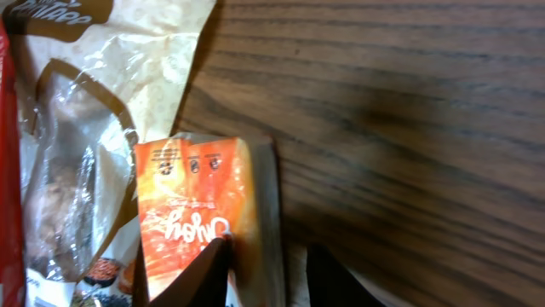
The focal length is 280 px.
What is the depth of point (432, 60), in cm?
8.6
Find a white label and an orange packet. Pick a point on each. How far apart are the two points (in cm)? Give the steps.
White label: pixel (49, 293), depth ≈ 12.3 cm
Orange packet: pixel (209, 195), depth ≈ 9.5 cm
Offset in the image plane ≈ 9.2 cm
Depth offset = 12.3 − 9.5 = 2.8 cm
Total distance = √(offset in the image plane² + depth offset²) = √(9.2² + 2.8²) = 9.6 cm
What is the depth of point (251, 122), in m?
0.112
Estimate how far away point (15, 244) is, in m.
0.124
